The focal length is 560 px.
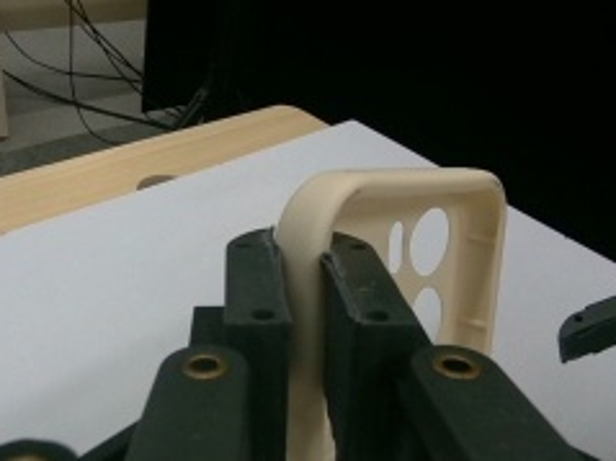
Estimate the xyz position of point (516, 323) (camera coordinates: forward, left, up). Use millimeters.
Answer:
(410, -146, -66)

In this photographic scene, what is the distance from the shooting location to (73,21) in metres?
1.55

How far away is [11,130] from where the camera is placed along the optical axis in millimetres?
1681

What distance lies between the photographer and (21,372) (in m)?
0.28

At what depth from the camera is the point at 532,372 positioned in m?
0.37

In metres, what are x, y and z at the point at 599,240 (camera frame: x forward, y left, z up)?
(1.042, -0.510, -0.019)

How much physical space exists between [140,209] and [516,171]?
862 millimetres

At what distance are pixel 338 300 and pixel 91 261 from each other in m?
0.32

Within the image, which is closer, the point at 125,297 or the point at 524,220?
the point at 125,297

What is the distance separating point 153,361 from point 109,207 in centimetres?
15.5

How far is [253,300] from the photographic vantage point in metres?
0.08

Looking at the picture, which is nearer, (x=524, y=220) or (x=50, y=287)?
(x=50, y=287)

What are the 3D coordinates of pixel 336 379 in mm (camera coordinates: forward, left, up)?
(87, -4, -23)

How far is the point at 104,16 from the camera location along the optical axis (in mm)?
1633

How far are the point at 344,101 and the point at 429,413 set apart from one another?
1.29 meters

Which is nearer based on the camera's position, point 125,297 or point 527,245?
point 125,297

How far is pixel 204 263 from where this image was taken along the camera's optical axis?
0.39 metres

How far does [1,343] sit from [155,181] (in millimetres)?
230

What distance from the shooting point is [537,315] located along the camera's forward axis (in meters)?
0.42

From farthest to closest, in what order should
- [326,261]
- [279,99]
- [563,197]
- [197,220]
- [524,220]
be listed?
[279,99] > [563,197] > [524,220] > [197,220] > [326,261]

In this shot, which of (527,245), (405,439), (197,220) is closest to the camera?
(405,439)

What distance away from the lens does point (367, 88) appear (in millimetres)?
1264

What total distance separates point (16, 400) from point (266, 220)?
23.3cm
